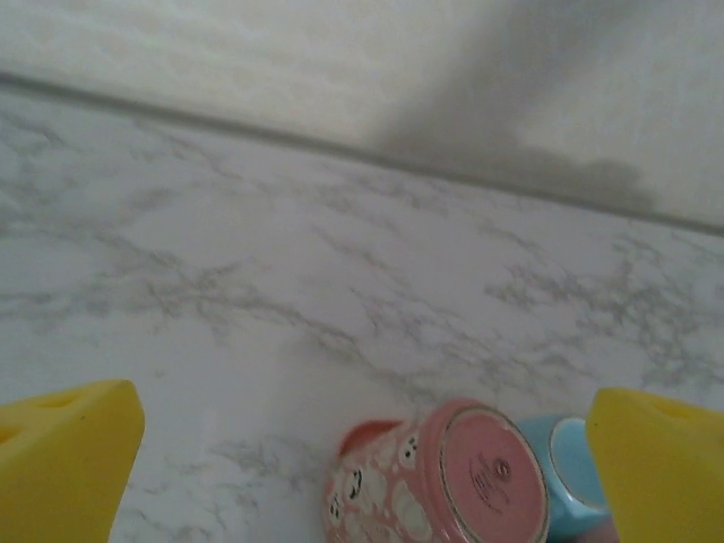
Operator: How far laterally do the gripper fingers have to travel to be aligned with the blue mug at <557, 436>?
Robot: right by 12 cm
Operator: What depth does the camera see the pink faceted mug at <454, 475> at?
Robot: 22 cm
Operator: Tool frame: the pink faceted mug at <454, 475>'s up/down offset from the tool axis?
Robot: down by 12 cm
Operator: What's the approach-axis offset to the blue mug at <557, 436> from the fingertips?
Robot: 12 cm
Operator: vertical gripper-frame offset to the blue mug at <557, 436>?
Robot: down by 15 cm
